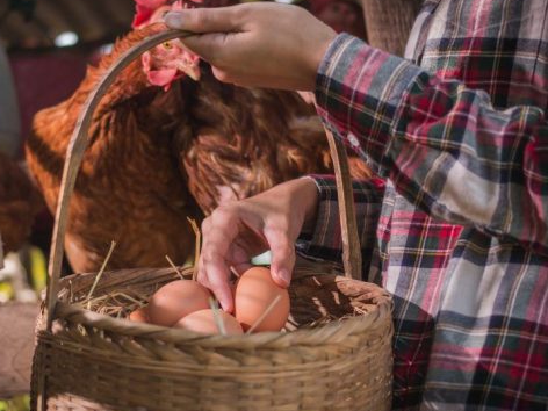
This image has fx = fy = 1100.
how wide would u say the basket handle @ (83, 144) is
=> ~22.5 cm.
